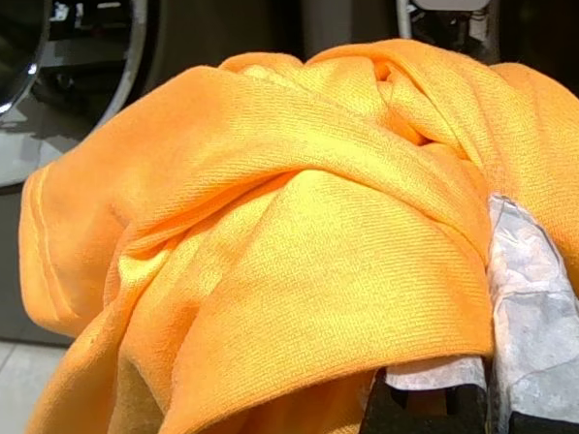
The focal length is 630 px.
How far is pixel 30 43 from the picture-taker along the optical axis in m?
0.52

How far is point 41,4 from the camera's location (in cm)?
49.8

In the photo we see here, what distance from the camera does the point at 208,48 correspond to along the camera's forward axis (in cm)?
50.5

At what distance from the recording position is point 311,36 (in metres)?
0.47

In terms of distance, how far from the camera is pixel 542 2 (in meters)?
0.37

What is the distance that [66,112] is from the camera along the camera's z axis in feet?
1.84

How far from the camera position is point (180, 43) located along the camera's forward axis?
501 millimetres
